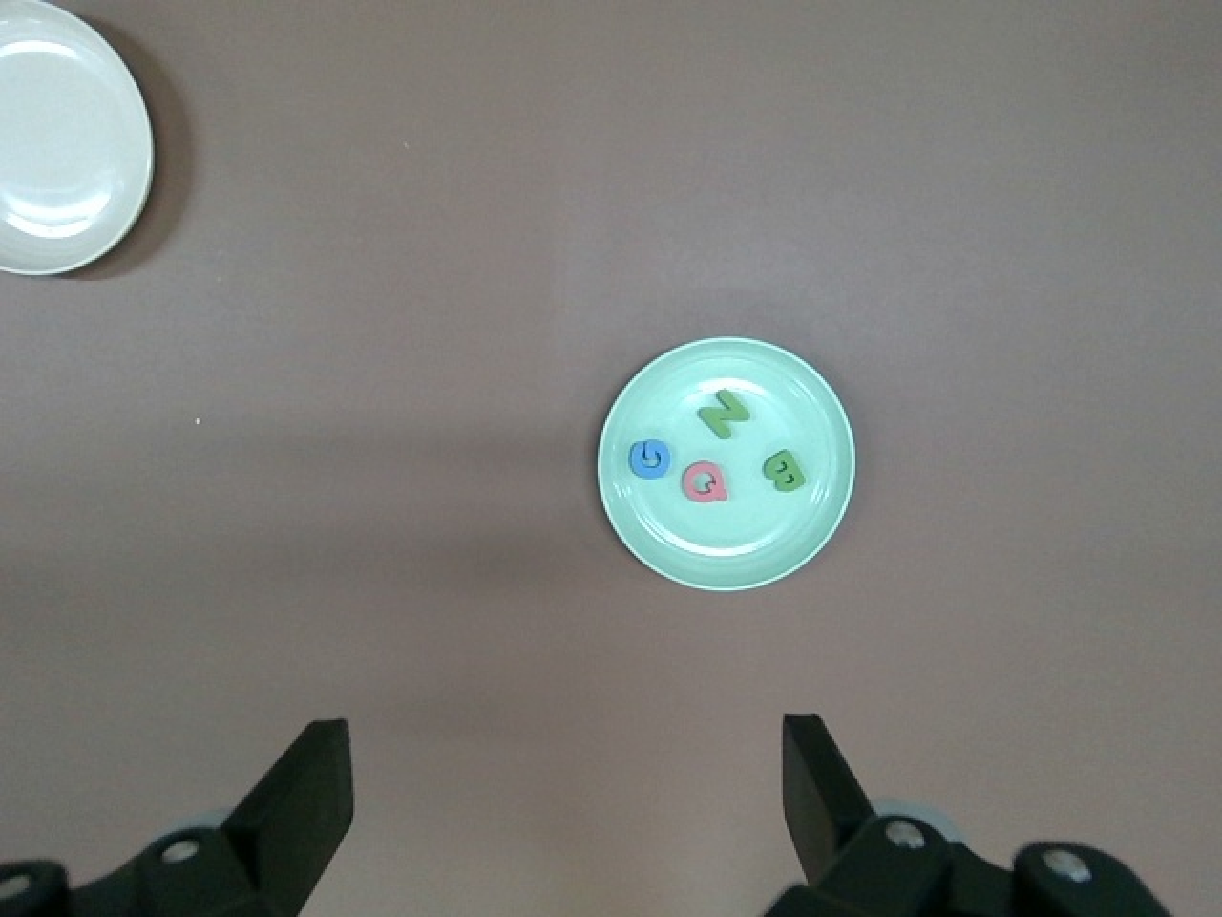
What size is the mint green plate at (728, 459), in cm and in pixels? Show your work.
Physical span ≈ 20.2 cm
Opposite edges: (598, 464), (854, 464)
Span in the image = 854 − 598 = 256 px
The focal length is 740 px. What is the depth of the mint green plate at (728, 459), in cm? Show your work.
Depth = focal length × physical span ÷ span in the image = 740 × 20.2 ÷ 256 = 58.4 cm
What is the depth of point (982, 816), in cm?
63.0
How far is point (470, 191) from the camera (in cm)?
57.1
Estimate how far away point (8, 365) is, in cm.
60.1
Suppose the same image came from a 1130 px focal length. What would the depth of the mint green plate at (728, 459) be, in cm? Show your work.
Depth = focal length × physical span ÷ span in the image = 1130 × 20.2 ÷ 256 = 89.2 cm
